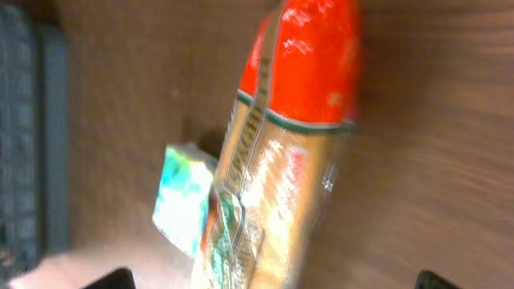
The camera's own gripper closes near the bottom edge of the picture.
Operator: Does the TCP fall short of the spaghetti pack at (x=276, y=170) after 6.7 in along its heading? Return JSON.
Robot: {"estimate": false}
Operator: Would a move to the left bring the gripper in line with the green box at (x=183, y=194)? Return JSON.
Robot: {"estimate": true}
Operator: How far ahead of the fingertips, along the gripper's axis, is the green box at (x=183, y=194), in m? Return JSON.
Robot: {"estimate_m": 0.142}
